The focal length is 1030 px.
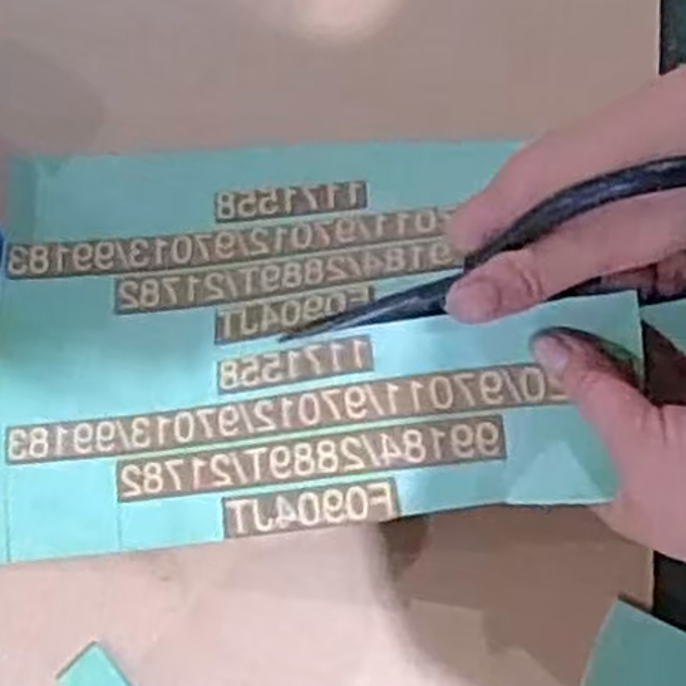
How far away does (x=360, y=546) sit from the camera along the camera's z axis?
1.385ft

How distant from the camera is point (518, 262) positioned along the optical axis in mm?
342

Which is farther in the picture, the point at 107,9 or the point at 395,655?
the point at 107,9

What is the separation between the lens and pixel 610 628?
0.420 meters

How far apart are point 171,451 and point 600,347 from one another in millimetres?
173

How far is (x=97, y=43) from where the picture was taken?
1.505 feet

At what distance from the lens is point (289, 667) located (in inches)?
16.24

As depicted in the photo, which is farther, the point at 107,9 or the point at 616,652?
the point at 107,9

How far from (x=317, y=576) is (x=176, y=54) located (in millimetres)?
241

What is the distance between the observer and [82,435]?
423 mm

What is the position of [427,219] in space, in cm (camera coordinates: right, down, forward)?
(3.5, -5.3, 43.4)

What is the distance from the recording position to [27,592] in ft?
1.364

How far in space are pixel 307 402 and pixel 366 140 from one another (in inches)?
5.11

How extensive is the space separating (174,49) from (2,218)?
0.361 feet

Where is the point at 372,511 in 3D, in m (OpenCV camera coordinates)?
(0.011, 0.064, 0.397)

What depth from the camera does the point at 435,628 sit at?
0.419m

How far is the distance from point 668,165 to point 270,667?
0.798ft

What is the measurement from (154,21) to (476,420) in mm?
238

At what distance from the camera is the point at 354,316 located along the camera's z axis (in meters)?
0.401

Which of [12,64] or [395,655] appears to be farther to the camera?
[12,64]

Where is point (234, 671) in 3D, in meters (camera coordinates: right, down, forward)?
(-0.044, 0.130, 0.411)
